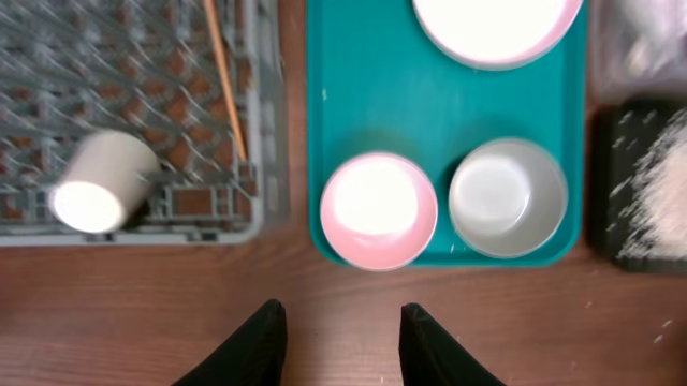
direction to move the cup to reach the teal tray at (399,101), left or right: right
In the frame, the pink bowl at (378,250) relative to the cup is on the right.
In this shot, the vertical image direction of the pink bowl at (378,250) with respect to the cup is down.
Looking at the image, the teal tray at (399,101) is positioned relative to the cup in this vertical direction: up.
